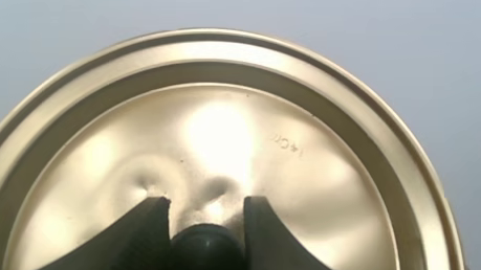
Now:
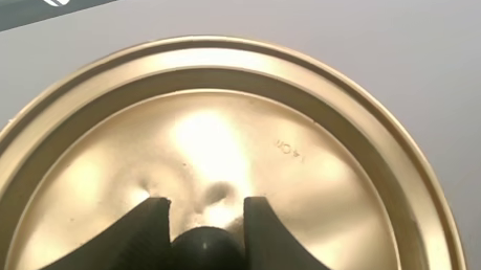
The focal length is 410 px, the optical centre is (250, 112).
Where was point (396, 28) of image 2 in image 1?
[452, 18]
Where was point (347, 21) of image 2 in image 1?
[400, 4]
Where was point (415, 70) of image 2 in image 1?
[468, 66]
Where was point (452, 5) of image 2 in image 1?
out of view
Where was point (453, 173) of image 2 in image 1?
out of view
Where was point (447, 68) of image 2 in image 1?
out of view
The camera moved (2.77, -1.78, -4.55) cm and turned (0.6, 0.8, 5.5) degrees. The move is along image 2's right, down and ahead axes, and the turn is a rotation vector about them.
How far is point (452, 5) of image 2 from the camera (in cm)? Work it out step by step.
Same point in image 1: out of view, so can't triangulate
Depth by eye ≈ 51.2 cm
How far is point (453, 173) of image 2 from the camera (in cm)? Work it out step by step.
Same point in image 1: out of view, so can't triangulate
Depth by eye ≈ 53.0 cm
